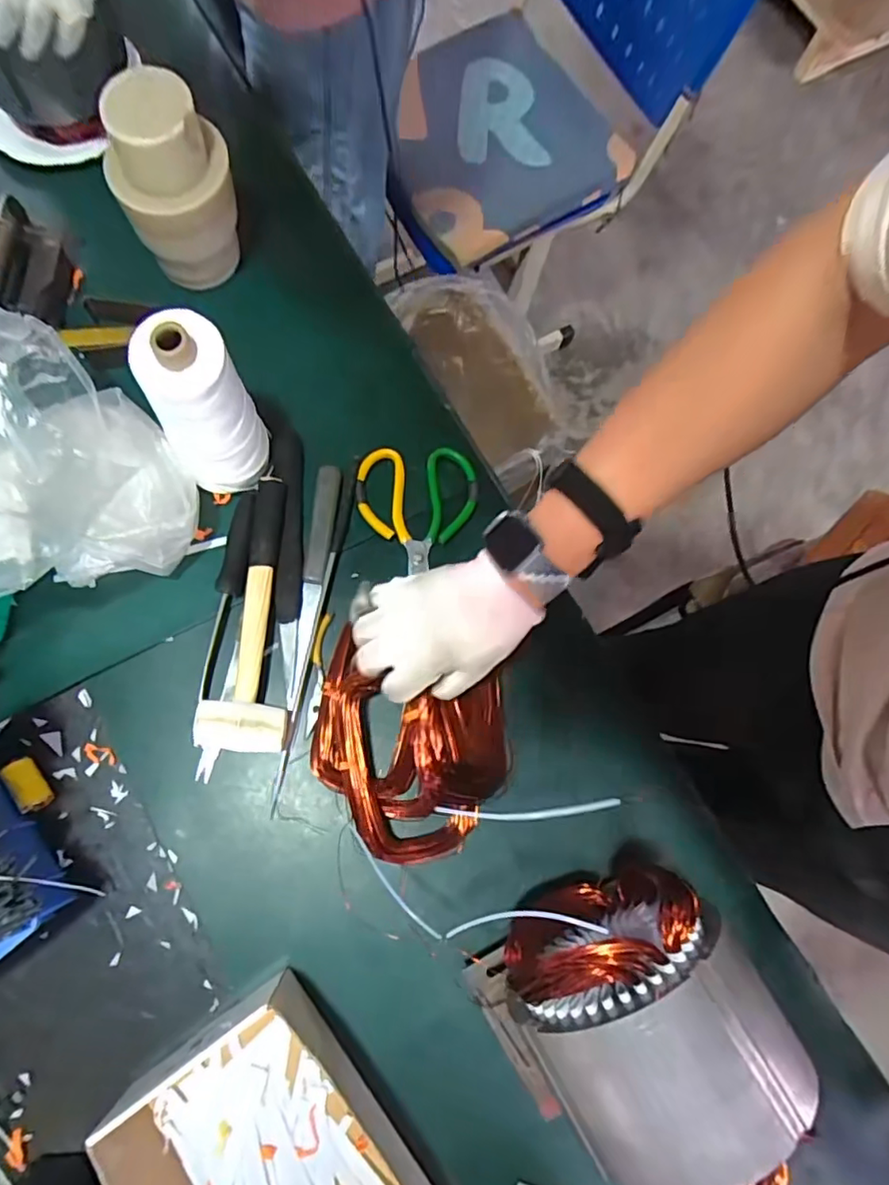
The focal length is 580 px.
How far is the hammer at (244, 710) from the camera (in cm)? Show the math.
Edges: (265, 477), (265, 754)
True size parallel to the image plane ≈ 26.5 cm
Size in pixels = 754 − 477 = 277 px
Distance = focal length × true size / size in pixels = 580 × 26.5 / 277 = 55.5 cm
